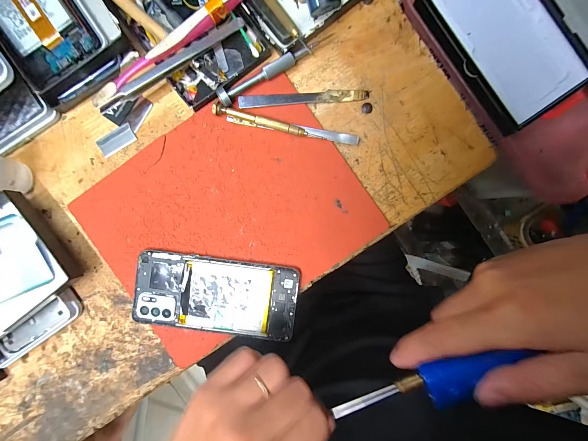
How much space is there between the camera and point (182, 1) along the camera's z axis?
260mm

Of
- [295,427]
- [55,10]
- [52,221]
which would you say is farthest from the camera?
[52,221]

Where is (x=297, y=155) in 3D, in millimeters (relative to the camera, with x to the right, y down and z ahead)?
(3, -65, 267)

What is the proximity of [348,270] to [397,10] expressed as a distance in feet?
1.112

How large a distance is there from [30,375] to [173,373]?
0.487ft

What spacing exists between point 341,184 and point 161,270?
0.648 feet

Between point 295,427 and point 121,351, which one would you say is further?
point 121,351

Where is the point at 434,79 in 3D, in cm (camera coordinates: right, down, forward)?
(14.1, -14.1, 26.7)

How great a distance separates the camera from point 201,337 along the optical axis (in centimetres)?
26.8

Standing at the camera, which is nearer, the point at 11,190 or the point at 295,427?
the point at 295,427

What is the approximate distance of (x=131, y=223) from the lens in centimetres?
26.9

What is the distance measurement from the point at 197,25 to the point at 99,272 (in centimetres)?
25.9

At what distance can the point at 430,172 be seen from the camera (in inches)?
10.64

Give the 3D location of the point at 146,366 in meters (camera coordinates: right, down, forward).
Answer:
(-0.151, 0.150, 0.275)

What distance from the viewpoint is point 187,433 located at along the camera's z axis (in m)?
0.181

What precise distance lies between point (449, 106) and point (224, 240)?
263 millimetres

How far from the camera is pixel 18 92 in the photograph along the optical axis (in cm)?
25.0

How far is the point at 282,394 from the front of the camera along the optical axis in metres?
0.188

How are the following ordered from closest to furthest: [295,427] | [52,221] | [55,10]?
1. [295,427]
2. [55,10]
3. [52,221]

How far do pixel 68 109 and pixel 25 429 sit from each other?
33.0 centimetres

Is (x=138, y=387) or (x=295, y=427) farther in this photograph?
(x=138, y=387)

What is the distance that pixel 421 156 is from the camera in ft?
0.888

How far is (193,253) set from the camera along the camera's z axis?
0.884 ft
